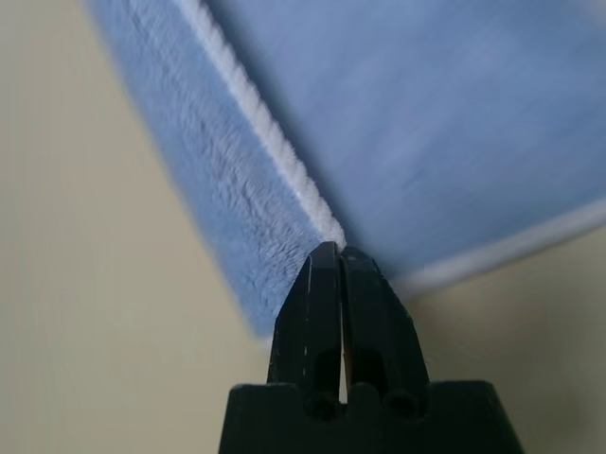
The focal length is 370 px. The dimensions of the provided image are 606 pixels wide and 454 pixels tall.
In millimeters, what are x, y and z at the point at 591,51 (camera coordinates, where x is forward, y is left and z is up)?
(142, -113, 68)

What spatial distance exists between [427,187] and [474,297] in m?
0.048

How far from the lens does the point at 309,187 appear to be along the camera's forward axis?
13.7 centimetres

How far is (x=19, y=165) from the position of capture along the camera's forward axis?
173 mm

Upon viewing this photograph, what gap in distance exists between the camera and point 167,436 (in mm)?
154

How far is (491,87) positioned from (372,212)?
69 millimetres

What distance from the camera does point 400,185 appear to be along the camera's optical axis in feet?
0.484

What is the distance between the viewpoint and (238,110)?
0.144 m

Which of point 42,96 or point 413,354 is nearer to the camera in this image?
point 413,354

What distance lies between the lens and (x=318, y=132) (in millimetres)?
156

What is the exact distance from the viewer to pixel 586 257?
14.4cm

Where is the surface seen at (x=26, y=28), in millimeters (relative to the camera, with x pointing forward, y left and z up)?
(181, 133, 98)

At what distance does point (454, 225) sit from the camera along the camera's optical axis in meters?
0.147

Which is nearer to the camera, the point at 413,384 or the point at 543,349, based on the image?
the point at 413,384

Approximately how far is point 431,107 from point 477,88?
0.063 ft

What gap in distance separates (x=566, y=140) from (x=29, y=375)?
0.800 ft

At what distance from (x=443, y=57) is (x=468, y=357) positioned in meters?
0.121

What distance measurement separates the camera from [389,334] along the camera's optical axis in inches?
3.22

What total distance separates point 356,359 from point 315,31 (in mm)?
139

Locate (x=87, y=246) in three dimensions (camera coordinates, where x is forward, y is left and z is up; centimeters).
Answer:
(16.6, 9.4, -0.9)
